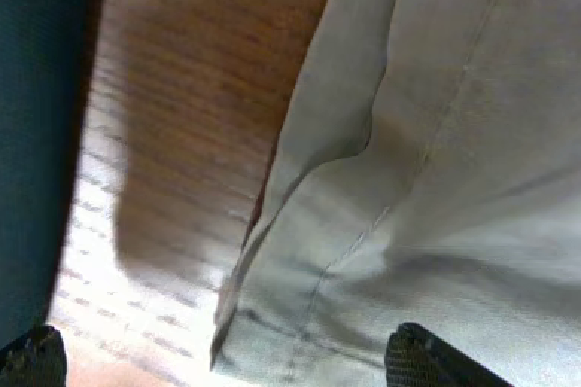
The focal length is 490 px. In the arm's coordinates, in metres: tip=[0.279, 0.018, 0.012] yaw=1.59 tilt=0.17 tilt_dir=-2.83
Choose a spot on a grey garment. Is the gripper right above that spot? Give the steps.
Grey garment: at (499, 229)
Spot straight below the gripper: (229, 284)
Offset right in the picture ≈ 0.062 m
Offset up in the picture ≈ 0.017 m
Picture right, in the arm's axes = (cos(yaw), sin(yaw)) = (cos(1.59), sin(1.59)) = (-0.019, 1.000)
Picture up, in the arm's axes = (-sin(yaw), cos(yaw)) = (-1.000, -0.019)
Move = offset right * picture right + offset up * picture up = 0.062 * (-0.019, 1.000) + 0.017 * (-1.000, -0.019) = (-0.018, 0.062) m
Target = tip + move = (0.279, 0.018) + (-0.018, 0.062) = (0.261, 0.080) m
Length of the move = sqrt((-0.018)^2 + 0.062^2) = 0.065 m
Lined up (within 0.02 m)? 0.065 >= 0.02, so no
